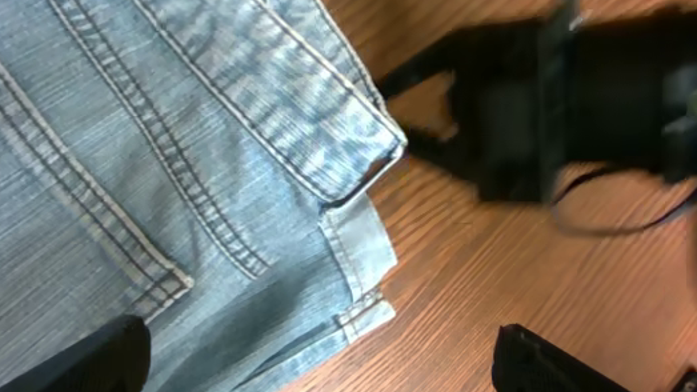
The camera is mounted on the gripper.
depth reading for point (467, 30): 0.172m
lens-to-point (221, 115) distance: 0.234m
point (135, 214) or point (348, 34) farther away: Point (348, 34)
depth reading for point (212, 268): 0.240m
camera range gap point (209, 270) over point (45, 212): 0.038m
